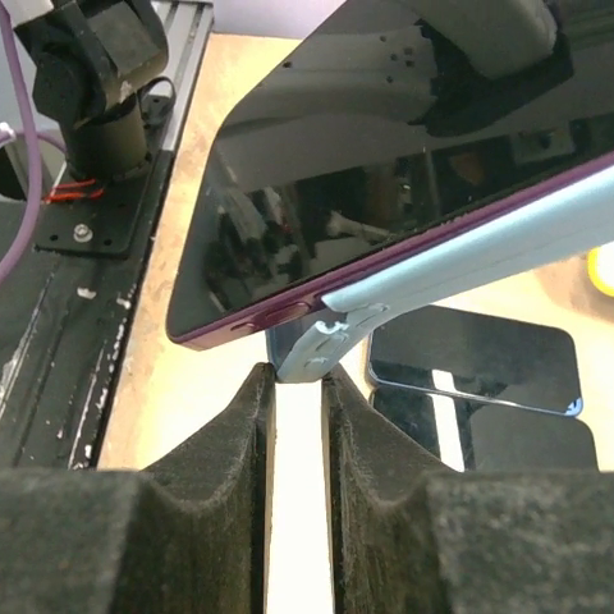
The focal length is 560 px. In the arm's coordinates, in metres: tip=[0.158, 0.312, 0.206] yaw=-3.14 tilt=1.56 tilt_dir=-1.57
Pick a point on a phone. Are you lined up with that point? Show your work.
Phone: pixel (459, 354)
Where the gripper would land if lowered vertically: (299, 372)
Offset right in the image ≈ 0.116 m
Offset up in the image ≈ 0.132 m
Image right, in the arm's axes = (cos(yaw), sin(yaw)) = (cos(-3.14), sin(-3.14)) = (-1.000, -0.002)
Image up, in the arm's axes = (-sin(yaw), cos(yaw)) = (0.002, -1.000)
Move = offset right × image right + offset up × image up = 0.116 × (-1.000, -0.002) + 0.132 × (0.002, -1.000) = (-0.116, -0.132) m
Target = tip + move = (0.158, 0.312) + (-0.116, -0.132) = (0.042, 0.180) m
Distance to move = √((-0.116)² + (-0.132)²) = 0.176 m
Lined up (within 0.02 m)? 0.176 ≥ 0.02, so no
